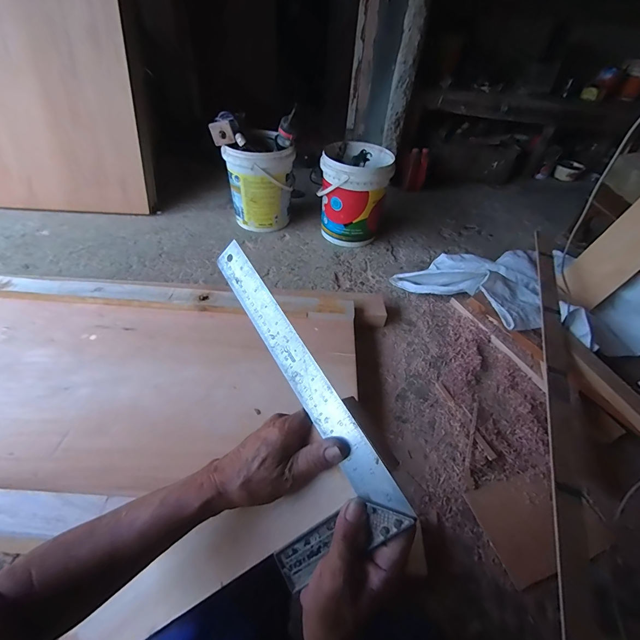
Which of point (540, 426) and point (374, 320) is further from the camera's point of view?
point (374, 320)

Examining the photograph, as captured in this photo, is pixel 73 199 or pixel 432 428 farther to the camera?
pixel 73 199

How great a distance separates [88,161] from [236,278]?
1.671 metres

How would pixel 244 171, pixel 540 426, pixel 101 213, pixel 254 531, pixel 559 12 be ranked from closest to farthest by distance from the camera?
pixel 254 531 → pixel 540 426 → pixel 244 171 → pixel 101 213 → pixel 559 12

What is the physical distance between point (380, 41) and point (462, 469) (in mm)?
2518

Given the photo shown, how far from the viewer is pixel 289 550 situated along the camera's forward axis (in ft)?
1.119

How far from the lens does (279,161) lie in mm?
1423

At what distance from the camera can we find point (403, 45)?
1.569 m

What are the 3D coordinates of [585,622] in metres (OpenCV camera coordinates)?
(0.466, 0.532, 0.594)

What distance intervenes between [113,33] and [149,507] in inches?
72.77

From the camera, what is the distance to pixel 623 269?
1204 millimetres

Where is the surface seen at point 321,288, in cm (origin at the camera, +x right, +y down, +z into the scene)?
(0.5, -12.7, 134.9)

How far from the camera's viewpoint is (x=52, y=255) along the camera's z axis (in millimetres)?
1393

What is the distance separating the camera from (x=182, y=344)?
3.303 ft

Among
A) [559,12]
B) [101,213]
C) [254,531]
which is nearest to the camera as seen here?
[254,531]

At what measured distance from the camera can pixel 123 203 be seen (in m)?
1.616

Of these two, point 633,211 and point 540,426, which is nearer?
point 540,426

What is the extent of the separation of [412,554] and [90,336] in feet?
3.374

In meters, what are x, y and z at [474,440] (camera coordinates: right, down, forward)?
(0.412, 0.323, 0.902)

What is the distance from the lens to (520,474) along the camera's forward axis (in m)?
0.854

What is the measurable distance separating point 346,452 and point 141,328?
93.2cm

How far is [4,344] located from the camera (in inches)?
38.19

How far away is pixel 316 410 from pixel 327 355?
702 millimetres
